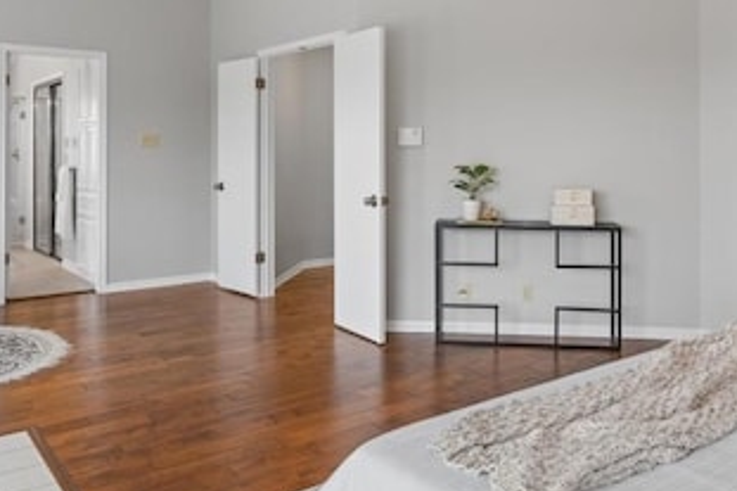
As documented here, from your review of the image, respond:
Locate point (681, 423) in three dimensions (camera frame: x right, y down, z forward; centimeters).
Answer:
(70, 39, 153)

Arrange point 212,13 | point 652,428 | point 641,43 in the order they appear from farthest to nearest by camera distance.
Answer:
point 212,13 → point 641,43 → point 652,428

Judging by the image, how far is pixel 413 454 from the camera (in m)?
1.49

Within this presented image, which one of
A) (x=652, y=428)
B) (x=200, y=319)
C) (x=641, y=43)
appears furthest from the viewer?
(x=200, y=319)

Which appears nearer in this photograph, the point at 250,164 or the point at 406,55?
the point at 406,55

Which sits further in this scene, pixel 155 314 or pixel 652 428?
pixel 155 314

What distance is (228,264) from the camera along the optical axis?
19.9 feet

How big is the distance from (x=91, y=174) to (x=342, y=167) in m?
2.66

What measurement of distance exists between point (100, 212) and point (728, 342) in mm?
5098

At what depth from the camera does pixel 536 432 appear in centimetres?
149

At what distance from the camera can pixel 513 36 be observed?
4.26m

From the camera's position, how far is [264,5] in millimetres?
5436

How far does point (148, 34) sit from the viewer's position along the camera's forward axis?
233 inches

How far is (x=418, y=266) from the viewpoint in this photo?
4.59 m

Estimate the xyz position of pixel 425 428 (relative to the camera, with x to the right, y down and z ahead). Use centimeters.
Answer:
(14, 41, 163)

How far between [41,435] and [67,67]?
5217 millimetres

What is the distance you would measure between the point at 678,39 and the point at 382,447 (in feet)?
11.8

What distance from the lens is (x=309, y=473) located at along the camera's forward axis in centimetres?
270

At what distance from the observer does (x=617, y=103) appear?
418cm

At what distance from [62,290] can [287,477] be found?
161 inches

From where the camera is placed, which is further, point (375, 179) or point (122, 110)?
point (122, 110)

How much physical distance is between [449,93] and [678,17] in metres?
1.53

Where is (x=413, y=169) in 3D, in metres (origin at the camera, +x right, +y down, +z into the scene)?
(0.31, -0.53, 4.52)
